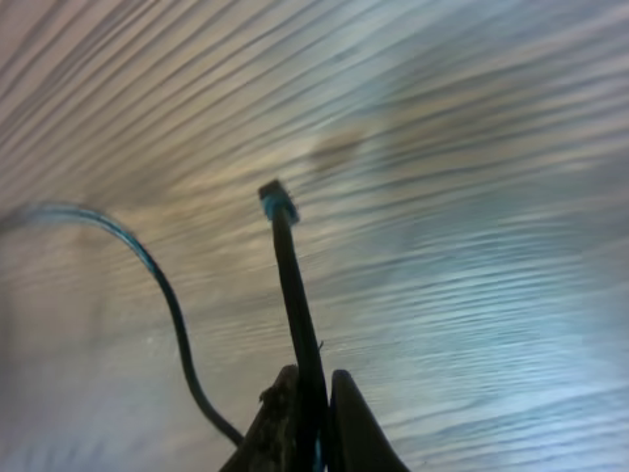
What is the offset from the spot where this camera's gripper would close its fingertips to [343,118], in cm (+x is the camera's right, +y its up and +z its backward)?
(1.1, 8.7, -9.7)

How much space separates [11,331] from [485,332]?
1.090 feet

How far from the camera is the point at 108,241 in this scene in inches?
10.25

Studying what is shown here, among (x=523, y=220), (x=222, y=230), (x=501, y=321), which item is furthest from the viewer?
(x=222, y=230)

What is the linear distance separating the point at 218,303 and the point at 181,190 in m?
0.07

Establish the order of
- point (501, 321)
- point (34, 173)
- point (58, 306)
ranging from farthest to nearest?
point (58, 306)
point (34, 173)
point (501, 321)

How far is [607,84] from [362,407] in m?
0.16

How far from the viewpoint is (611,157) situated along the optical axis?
0.544 feet

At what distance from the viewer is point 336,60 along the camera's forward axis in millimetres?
183

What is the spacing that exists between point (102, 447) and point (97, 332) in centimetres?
11.8

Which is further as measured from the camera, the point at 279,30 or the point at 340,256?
the point at 340,256

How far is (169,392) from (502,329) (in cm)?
22.2

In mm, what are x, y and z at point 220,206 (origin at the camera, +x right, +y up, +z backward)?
(-50, 16, -228)

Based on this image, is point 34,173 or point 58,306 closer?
point 34,173

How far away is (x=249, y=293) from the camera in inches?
9.59

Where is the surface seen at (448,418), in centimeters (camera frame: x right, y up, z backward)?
(7.6, -10.3, -23.7)

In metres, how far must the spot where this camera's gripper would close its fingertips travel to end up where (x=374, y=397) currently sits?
0.17

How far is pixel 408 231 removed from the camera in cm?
20.3

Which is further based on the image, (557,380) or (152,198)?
(152,198)

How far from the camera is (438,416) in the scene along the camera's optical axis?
0.781 ft

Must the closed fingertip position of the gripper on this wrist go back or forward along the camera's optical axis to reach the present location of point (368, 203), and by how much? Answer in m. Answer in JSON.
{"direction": "forward", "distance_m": 0.108}

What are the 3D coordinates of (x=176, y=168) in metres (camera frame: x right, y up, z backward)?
(-0.073, 0.036, -0.227)

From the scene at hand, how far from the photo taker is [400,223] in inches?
7.96

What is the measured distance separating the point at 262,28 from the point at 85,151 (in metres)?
0.13

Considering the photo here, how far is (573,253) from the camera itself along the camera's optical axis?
7.25 inches

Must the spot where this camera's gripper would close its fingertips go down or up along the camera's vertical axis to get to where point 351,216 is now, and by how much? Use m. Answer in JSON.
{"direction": "up", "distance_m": 0.044}

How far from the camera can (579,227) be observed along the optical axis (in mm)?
179
